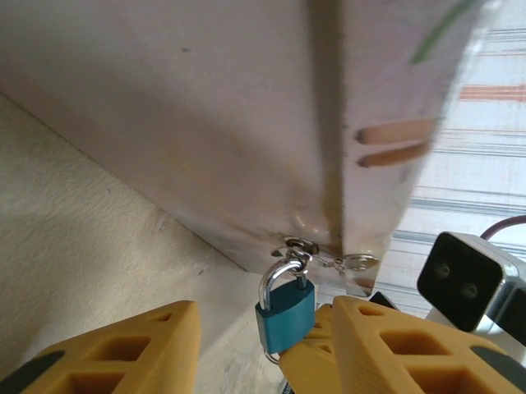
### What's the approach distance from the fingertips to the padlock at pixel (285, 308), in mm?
21 millimeters

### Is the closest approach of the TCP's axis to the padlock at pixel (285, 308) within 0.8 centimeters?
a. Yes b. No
b

